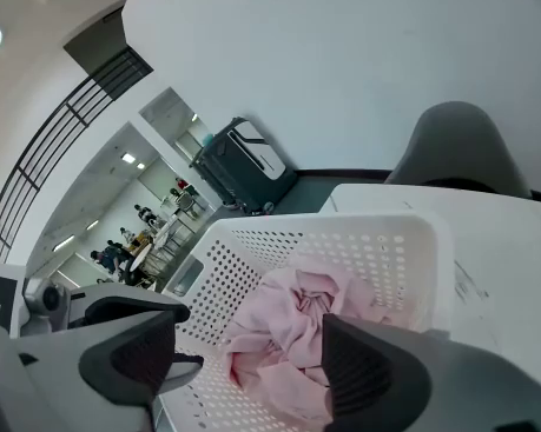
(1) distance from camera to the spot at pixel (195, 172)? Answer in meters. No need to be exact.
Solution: 3.14 m
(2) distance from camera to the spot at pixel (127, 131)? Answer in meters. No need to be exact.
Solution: 2.69 m
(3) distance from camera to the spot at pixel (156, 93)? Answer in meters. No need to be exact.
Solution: 2.50 m
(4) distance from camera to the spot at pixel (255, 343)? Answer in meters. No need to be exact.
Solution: 0.25 m
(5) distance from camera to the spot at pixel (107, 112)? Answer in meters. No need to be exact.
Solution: 2.16 m
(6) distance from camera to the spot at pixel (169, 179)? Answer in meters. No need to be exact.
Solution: 6.13 m
